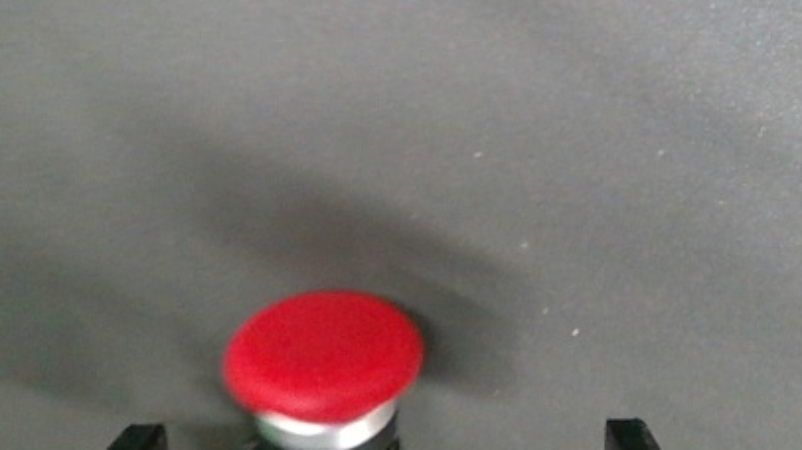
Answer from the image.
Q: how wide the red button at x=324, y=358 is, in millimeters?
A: About 40 mm.
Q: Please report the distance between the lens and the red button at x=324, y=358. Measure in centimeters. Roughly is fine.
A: About 15 cm.
